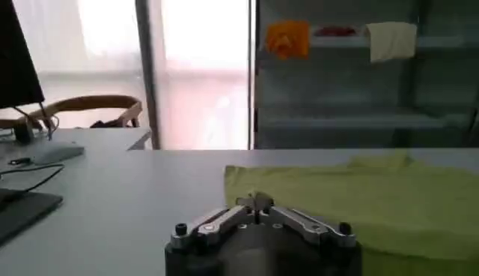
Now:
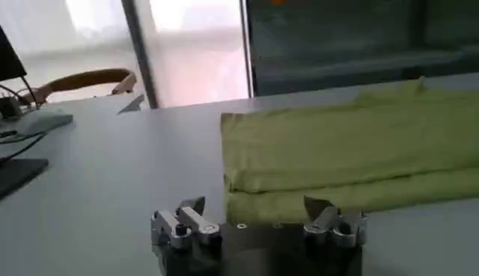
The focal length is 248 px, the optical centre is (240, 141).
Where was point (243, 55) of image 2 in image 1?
[247, 100]
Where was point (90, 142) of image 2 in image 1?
[101, 180]
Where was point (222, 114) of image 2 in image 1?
[226, 167]
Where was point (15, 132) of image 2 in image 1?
[28, 160]
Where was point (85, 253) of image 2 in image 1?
out of view
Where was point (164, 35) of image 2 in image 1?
[174, 69]
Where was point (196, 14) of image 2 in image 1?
[206, 55]
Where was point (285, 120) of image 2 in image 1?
[284, 179]
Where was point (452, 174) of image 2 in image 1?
[427, 255]
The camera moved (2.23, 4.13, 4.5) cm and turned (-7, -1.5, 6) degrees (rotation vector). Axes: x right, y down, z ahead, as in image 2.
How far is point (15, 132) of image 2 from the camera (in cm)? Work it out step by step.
In image 1: (28, 160)
Lens distortion: small
With the camera's turn undone = (28, 160) rotated by (7, 1.5, -6) degrees = (42, 151)
Parallax in x = 42 - 15 = 27 px
Pixels from centre = 42 - 240 = -198 px
Depth = (focal length * move right - pixels from centre * move ahead) / parallax = (248 * 2.23 - (-198) * 4.5) / 27 = (553.04 - (-891)) / 27 = 1444.04 / 27 = 53.5 cm
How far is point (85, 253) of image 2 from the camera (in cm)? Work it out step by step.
In image 1: out of view, so can't triangulate
Depth by eye ~ 22.0 cm
